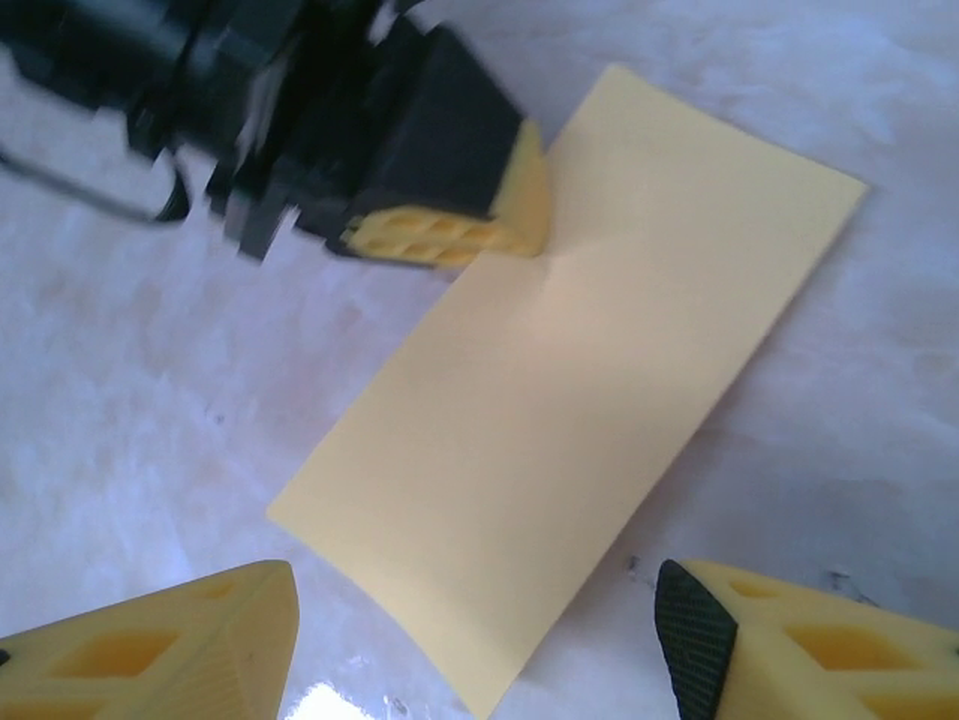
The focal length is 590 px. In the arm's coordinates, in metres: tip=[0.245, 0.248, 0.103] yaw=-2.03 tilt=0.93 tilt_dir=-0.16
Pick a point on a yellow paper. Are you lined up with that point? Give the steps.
Yellow paper: pixel (474, 486)
Going straight down, the gripper lands at: (599, 606)
Gap right in the picture: about -0.039 m
Gap up in the picture: about 0.039 m
Picture right, in the arm's axes = (cos(yaw), sin(yaw)) = (cos(-2.03), sin(-2.03)) = (-0.443, -0.896)
Picture up, in the arm's axes = (-sin(yaw), cos(yaw)) = (0.896, -0.443)
Move = gap right * picture right + gap up * picture up = -0.039 * (-0.443, -0.896) + 0.039 * (0.896, -0.443) = (0.052, 0.018) m
New position = tip + move = (0.245, 0.248) + (0.052, 0.018) = (0.297, 0.266) m
Length of the move = sqrt(0.052^2 + 0.018^2) = 0.055 m
Lined up (within 0.02 m)? 0.055 >= 0.02, so no
